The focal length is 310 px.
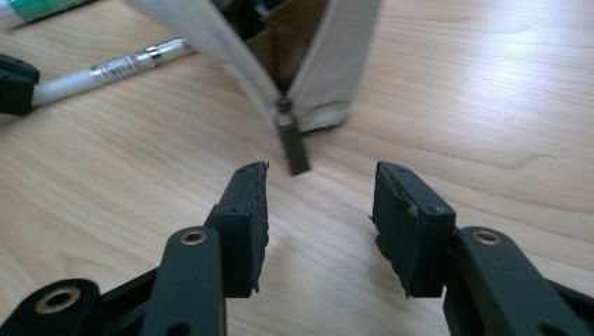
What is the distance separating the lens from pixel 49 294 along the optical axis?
0.176 feet

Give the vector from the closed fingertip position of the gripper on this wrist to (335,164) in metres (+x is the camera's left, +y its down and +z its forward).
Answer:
(-0.009, -0.010, 0.023)

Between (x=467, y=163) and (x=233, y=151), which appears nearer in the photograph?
(x=467, y=163)

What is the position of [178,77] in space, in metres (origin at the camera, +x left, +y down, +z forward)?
(0.073, -0.057, 0.189)

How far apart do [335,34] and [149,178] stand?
0.11 metres

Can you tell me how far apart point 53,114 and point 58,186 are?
63 mm

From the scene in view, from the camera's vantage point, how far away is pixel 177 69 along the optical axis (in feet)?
0.64

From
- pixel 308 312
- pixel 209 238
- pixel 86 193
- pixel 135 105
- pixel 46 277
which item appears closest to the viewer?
pixel 209 238

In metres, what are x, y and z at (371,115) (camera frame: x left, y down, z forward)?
(-0.037, -0.026, 0.149)

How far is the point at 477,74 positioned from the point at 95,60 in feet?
0.80

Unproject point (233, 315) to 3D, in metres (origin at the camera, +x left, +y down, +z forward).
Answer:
(0.021, 0.051, 0.104)

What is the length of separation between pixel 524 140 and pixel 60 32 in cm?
32.9

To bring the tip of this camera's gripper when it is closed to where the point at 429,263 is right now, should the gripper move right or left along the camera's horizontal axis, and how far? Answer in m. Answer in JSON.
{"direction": "right", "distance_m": 0.022}

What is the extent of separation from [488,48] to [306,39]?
0.12 metres

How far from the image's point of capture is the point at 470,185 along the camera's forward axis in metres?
0.12

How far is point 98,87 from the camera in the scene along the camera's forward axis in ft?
0.64

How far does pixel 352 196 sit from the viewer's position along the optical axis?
12.5 cm

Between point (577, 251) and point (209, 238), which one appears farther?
point (577, 251)

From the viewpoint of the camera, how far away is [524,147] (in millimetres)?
127

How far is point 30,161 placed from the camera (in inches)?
6.42

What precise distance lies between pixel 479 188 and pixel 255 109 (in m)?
0.11

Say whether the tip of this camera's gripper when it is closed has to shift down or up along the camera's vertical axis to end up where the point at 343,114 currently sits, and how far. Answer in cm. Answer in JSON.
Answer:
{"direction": "up", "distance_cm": 3.4}

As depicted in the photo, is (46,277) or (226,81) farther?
(226,81)

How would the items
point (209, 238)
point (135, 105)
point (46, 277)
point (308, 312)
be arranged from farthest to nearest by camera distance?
point (135, 105), point (46, 277), point (308, 312), point (209, 238)

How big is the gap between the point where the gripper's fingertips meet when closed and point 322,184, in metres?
0.02

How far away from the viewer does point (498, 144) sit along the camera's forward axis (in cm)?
13.0

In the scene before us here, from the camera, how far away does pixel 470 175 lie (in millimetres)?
123
